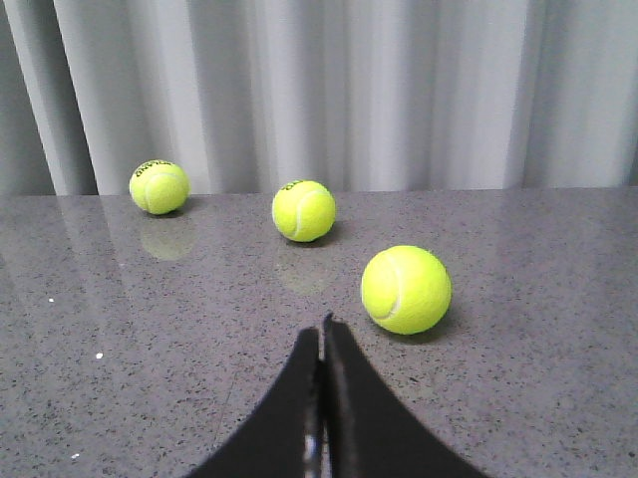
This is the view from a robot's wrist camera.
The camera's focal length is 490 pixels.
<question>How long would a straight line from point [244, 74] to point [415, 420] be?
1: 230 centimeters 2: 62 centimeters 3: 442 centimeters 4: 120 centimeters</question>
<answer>2: 62 centimeters</answer>
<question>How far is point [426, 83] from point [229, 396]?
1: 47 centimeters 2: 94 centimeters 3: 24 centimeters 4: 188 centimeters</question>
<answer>1: 47 centimeters</answer>
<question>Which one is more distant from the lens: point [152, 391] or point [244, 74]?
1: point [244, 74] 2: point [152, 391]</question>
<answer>1: point [244, 74]</answer>
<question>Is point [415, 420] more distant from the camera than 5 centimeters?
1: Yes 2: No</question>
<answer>1: Yes</answer>
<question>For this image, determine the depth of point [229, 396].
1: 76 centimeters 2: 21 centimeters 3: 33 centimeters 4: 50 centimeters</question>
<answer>3: 33 centimeters</answer>
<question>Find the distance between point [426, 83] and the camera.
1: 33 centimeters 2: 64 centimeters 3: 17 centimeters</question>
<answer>2: 64 centimeters</answer>
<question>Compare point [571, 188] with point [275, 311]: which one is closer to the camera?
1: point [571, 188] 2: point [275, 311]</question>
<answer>2: point [275, 311]</answer>
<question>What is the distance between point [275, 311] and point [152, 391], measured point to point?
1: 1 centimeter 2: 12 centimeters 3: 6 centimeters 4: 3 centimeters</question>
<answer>2: 12 centimeters</answer>
